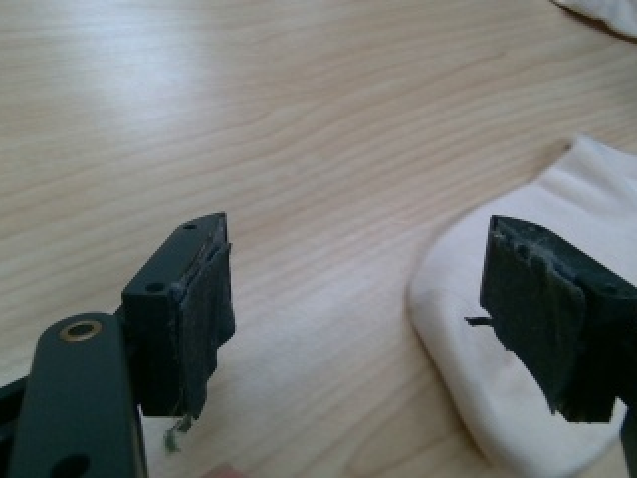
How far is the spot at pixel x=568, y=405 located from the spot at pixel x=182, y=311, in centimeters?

~6.8cm

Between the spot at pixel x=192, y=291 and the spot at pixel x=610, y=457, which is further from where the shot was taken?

the spot at pixel x=610, y=457

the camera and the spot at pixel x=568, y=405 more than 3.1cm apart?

yes

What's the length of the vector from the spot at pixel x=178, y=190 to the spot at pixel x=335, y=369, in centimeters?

~8.2cm

